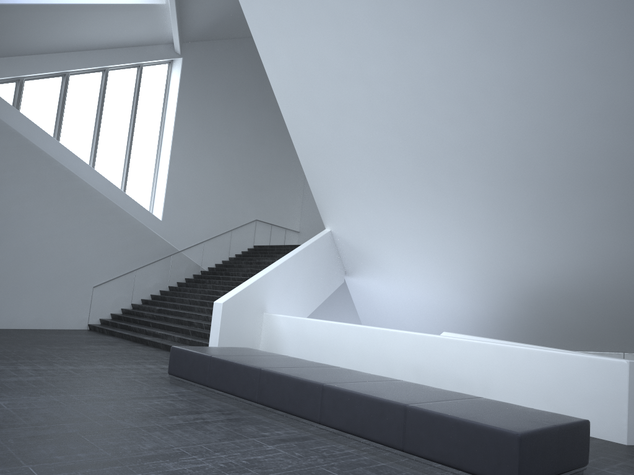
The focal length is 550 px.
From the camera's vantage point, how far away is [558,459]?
4.94 metres

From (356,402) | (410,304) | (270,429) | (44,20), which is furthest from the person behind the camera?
(410,304)

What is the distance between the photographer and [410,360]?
9.88 metres

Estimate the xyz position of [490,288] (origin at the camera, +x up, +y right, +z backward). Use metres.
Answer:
(-1.21, 4.11, -13.00)

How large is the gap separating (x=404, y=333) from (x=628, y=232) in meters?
4.09

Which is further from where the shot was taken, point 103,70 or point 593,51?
point 103,70

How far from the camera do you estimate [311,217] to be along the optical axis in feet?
84.2

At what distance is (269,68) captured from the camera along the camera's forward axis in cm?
1305

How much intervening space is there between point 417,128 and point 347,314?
13.4 meters

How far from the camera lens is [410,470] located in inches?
201

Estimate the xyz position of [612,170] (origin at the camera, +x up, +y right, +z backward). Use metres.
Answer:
(1.02, 4.51, -8.37)

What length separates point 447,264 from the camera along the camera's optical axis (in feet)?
44.6

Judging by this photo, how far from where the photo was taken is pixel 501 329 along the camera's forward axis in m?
14.0

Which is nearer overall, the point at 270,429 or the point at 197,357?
the point at 270,429

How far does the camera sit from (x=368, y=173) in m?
13.2

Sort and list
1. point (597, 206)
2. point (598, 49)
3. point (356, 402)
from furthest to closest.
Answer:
point (597, 206), point (598, 49), point (356, 402)

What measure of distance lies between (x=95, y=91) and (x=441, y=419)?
624 inches

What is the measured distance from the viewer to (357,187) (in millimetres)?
14012

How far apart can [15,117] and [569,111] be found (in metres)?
13.3

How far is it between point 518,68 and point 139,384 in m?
7.40

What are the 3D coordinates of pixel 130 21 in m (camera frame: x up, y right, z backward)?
(6.33, -5.46, -16.10)

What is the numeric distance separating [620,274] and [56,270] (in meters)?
14.0
